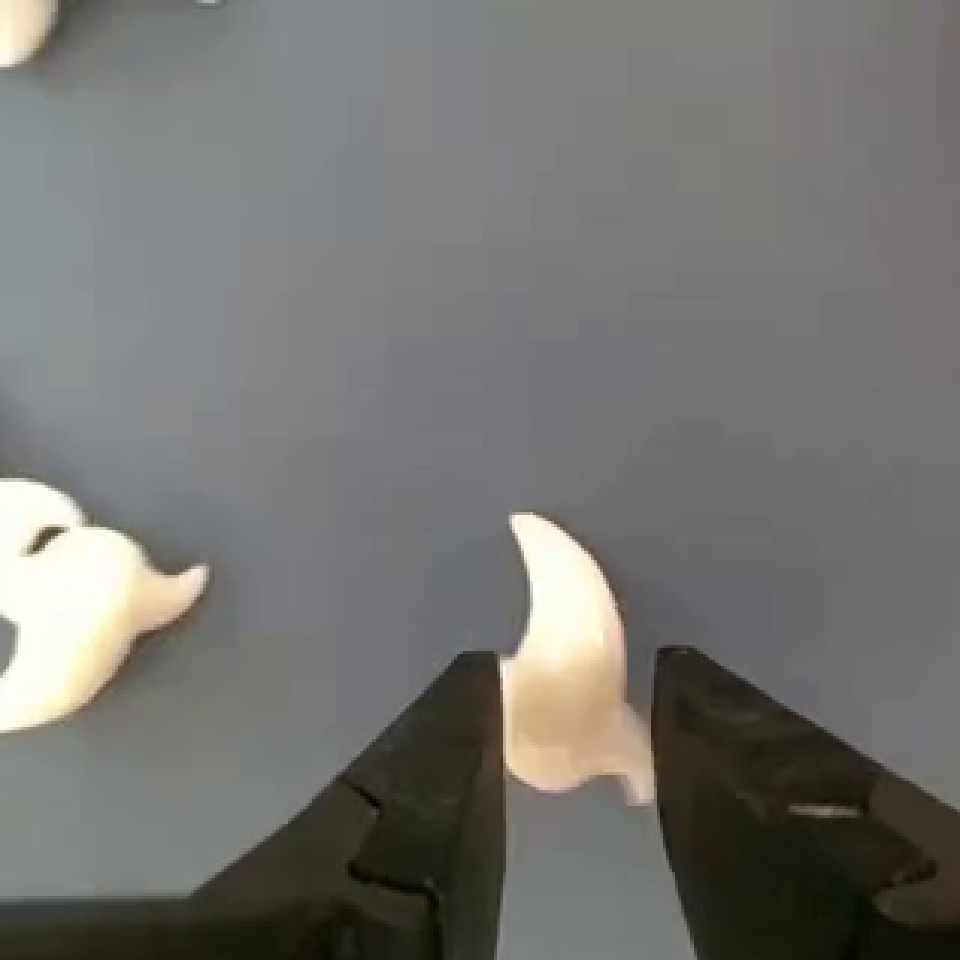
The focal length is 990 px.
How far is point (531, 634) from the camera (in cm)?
12.2
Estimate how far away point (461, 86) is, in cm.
11.1
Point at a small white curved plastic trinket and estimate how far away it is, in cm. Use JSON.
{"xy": [567, 667], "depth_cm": 12.2}
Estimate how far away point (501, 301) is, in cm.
11.5
